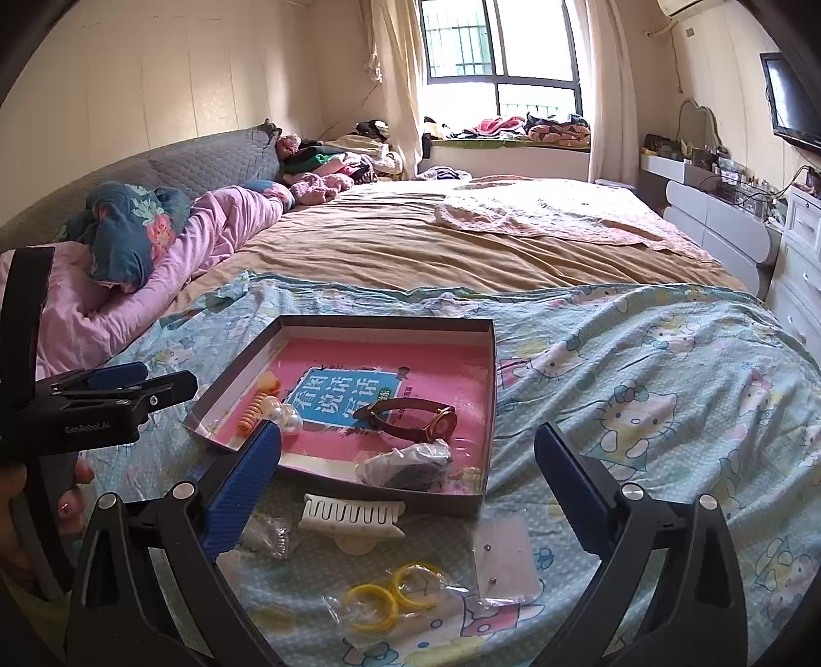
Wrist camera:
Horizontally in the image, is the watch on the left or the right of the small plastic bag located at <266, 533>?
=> right
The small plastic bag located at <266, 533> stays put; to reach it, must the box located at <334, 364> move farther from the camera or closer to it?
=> closer
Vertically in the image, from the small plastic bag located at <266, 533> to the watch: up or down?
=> up
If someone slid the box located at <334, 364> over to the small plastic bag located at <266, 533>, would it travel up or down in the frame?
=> down
